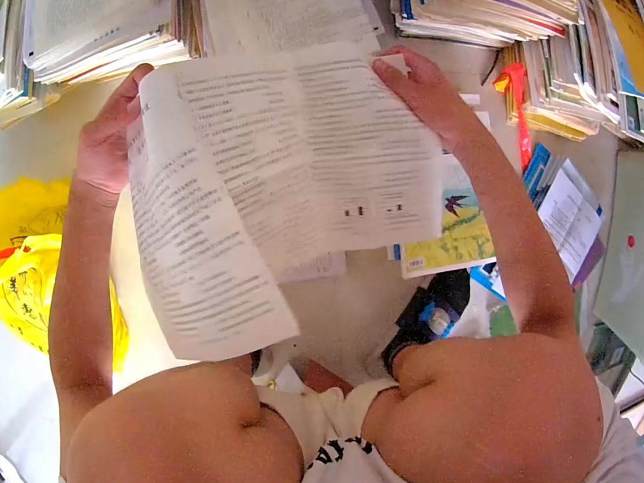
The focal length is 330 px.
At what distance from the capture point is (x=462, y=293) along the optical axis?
23.25 inches

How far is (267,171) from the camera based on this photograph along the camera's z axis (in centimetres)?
28.9

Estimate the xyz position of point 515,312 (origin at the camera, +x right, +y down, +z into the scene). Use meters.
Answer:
(0.252, 0.088, 0.364)

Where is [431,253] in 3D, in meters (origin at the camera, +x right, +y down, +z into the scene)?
(0.181, 0.019, 0.522)

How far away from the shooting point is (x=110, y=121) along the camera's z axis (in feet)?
0.749

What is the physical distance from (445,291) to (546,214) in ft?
0.898

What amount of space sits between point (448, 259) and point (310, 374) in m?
0.368

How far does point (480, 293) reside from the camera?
2.007 feet

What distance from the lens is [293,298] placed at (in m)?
0.604

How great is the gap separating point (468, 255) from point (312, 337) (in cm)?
33.6

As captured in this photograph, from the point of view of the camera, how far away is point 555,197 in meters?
0.543

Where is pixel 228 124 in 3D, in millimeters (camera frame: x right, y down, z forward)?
(-78, -99, 256)

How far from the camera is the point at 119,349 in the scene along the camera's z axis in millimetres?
576

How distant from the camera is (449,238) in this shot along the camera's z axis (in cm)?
51.7

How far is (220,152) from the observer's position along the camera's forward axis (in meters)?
0.245
